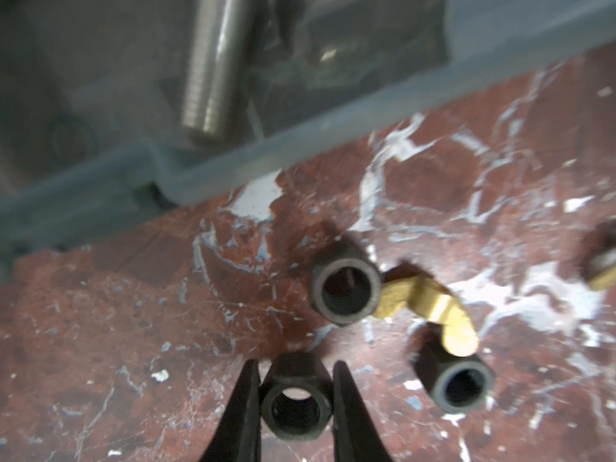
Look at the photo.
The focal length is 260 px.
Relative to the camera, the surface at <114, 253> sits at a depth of 0.090 metres.
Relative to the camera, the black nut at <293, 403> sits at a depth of 0.093 metres.
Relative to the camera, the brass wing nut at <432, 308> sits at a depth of 0.090 metres.
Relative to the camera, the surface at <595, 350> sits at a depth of 0.116 metres.
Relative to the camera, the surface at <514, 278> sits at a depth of 0.104 metres.
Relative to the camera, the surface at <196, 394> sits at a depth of 0.106 metres.
